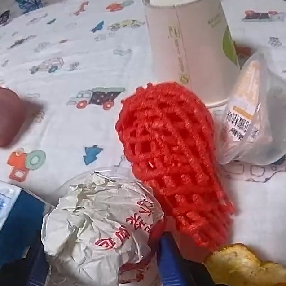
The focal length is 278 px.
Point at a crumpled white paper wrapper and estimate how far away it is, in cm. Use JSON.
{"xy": [101, 233], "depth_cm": 10.2}
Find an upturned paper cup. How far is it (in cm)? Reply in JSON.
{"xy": [186, 36], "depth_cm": 15.8}
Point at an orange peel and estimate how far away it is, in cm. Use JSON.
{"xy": [249, 273], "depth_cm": 10.8}
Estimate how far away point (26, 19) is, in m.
0.509
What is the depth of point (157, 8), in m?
0.153
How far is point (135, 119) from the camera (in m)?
0.152
